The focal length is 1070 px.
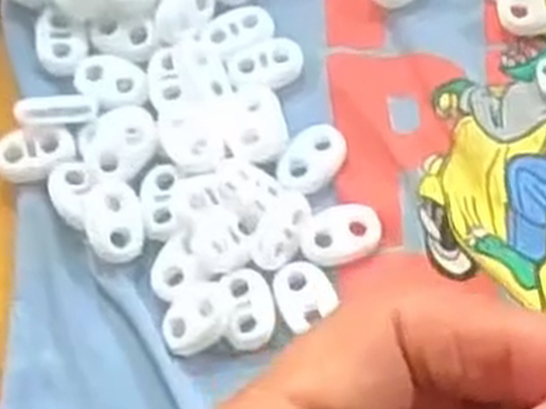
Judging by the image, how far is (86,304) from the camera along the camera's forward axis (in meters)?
0.30

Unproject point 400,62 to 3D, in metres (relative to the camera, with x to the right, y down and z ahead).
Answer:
(0.038, -0.042, 0.317)

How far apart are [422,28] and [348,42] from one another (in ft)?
0.07

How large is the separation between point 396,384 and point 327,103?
150 mm

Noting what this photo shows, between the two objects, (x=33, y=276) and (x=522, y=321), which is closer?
(x=522, y=321)

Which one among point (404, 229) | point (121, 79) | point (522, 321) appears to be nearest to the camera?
point (522, 321)

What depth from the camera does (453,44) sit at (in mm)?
319

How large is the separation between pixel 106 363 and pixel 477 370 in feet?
0.47

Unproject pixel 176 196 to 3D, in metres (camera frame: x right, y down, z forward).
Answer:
(-0.026, -0.002, 0.303)

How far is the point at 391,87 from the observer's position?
0.31m

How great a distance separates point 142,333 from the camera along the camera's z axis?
29.7cm

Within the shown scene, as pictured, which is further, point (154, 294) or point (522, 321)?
point (154, 294)

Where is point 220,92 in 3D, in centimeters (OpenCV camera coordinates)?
(-1.5, -3.3, 31.7)

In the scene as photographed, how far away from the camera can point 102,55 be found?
0.33 m

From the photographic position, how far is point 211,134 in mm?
308

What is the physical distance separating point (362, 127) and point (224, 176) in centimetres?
4.3

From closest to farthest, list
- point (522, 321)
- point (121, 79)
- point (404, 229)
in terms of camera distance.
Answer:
point (522, 321)
point (404, 229)
point (121, 79)

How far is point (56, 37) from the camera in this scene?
0.33 meters

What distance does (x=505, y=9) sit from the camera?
12.43 inches

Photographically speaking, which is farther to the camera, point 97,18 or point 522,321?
point 97,18

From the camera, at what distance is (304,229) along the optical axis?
0.975ft

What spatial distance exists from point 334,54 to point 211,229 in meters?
0.07

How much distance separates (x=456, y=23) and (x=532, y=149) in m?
0.05
